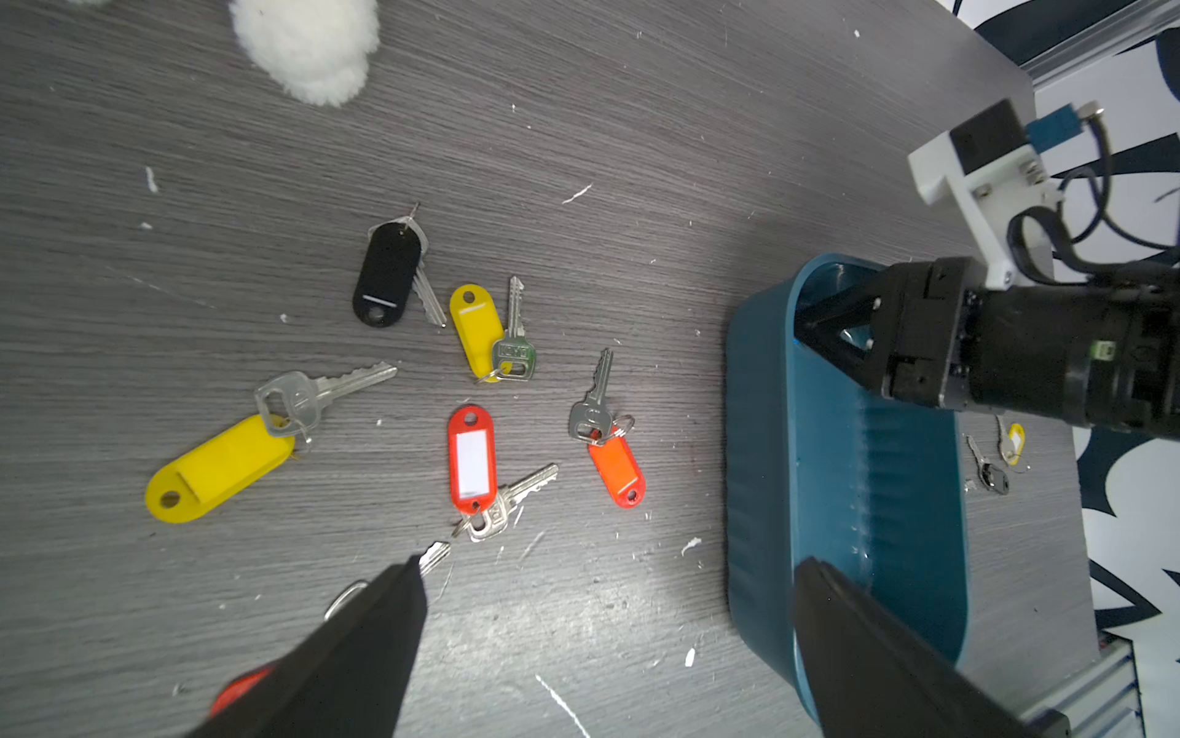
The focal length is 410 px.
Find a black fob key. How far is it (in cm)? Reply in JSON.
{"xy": [395, 247], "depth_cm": 19.8}
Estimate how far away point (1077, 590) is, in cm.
48.1
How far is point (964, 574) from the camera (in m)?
0.27
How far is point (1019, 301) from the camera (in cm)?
18.4
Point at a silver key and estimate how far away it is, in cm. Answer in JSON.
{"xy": [592, 419], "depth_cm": 23.7}
